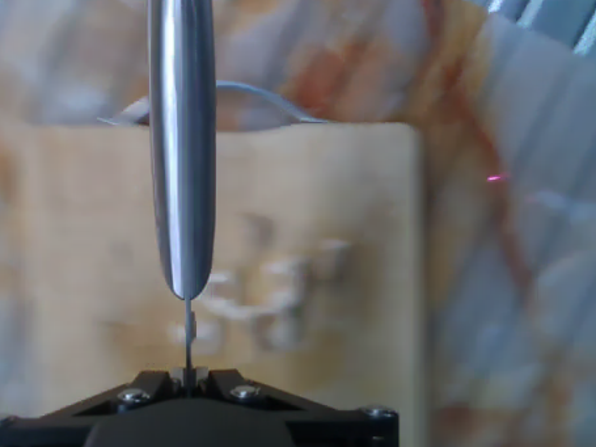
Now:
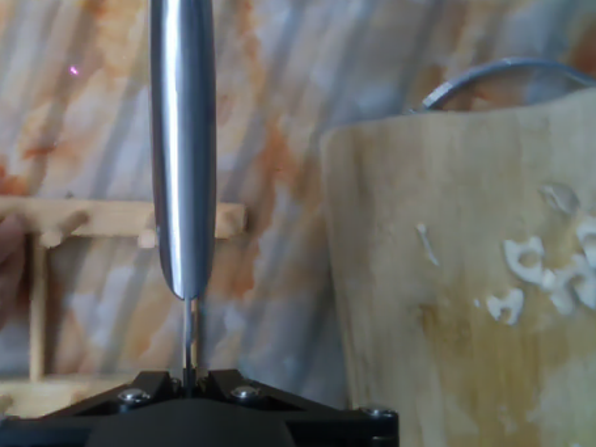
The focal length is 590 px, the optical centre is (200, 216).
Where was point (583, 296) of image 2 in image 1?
[273, 336]
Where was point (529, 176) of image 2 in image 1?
[229, 205]
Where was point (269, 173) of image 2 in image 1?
out of view
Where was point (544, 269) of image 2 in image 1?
[237, 303]
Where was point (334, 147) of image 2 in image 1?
[30, 147]
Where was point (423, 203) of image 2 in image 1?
[118, 218]
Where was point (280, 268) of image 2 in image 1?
out of view
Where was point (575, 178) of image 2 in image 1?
[277, 214]
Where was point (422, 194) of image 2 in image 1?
[117, 208]
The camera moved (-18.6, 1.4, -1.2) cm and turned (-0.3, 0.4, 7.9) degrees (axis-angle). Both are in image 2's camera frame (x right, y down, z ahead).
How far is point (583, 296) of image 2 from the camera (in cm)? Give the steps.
Same point in image 1: (273, 336)
Lens distortion: small
Corrected for the turn = (273, 336) rotated by (0.3, -0.4, -7.9) degrees = (284, 322)
Disparity in x = 284 - 583 = -299 px
Pixels from centre = 284 - 200 = 84 px
Depth = (focal length · move right - pixels from centre · move ahead) / disparity = (590 · (-18.6) - 84 · (-1.2)) / (-299) = (-10974 - (-100.8)) / (-299) = -10873.2 / (-299) = 36.4 cm
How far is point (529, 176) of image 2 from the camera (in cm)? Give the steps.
Same point in image 1: (229, 205)
Lens distortion: small
Corrected for the turn = (229, 205) rotated by (0.3, -0.4, -7.9) degrees = (223, 198)
Disparity in x = 223 - 529 = -306 px
Pixels from centre = 223 - 200 = 23 px
Depth = (focal length · move right - pixels from centre · move ahead) / disparity = (590 · (-18.6) - 23 · (-1.2)) / (-306) = (-10974 - (-27.6)) / (-306) = -10946.4 / (-306) = 35.8 cm
